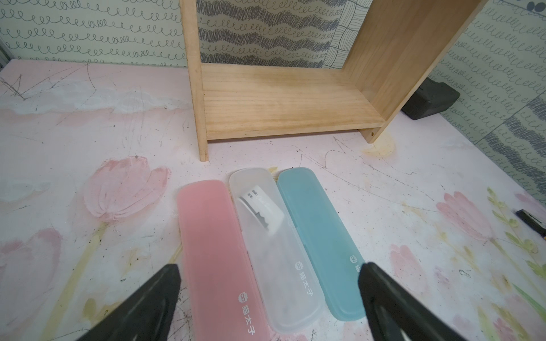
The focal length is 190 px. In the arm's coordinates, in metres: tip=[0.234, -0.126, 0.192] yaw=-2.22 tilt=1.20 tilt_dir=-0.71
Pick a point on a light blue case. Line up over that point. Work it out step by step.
Light blue case: at (336, 258)
Where the gripper would land: (246, 313)
Gap right in the picture ~ 0.121 m
Gap up in the picture ~ 0.060 m
Picture right, in the arm's axes = (cos(yaw), sin(yaw)) = (cos(-2.22), sin(-2.22)) = (-0.605, -0.797)
Picture up, in the arm's axes = (-sin(yaw), cos(yaw)) = (0.797, -0.605)
Move = gap right * picture right + gap up * picture up = 0.121 * (-0.605, -0.797) + 0.060 * (0.797, -0.605) = (-0.025, -0.133) m
Goal = tip + move = (0.234, -0.126) + (-0.025, -0.133) = (0.209, -0.259) m
Length of the move = sqrt((-0.025)**2 + (-0.133)**2) = 0.135 m
Lined up before the move (within 0.02 m)? 0.135 >= 0.02, so no
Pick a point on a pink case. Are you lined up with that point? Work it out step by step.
Pink case: at (228, 314)
Where the gripper would land: (246, 313)
Gap right in the picture ~ -0.019 m
Gap up in the picture ~ -0.001 m
Picture right, in the arm's axes = (cos(yaw), sin(yaw)) = (cos(-2.22), sin(-2.22)) = (-0.605, -0.797)
Picture up, in the arm's axes = (-sin(yaw), cos(yaw)) = (0.797, -0.605)
Move = gap right * picture right + gap up * picture up = -0.019 * (-0.605, -0.797) + (-0.001) * (0.797, -0.605) = (0.011, 0.016) m
Goal = tip + move = (0.234, -0.126) + (0.011, 0.016) = (0.245, -0.110) m
Length of the move = sqrt(0.011**2 + 0.016**2) = 0.019 m
Lined up (within 0.02 m)? 0.019 < 0.02, so yes
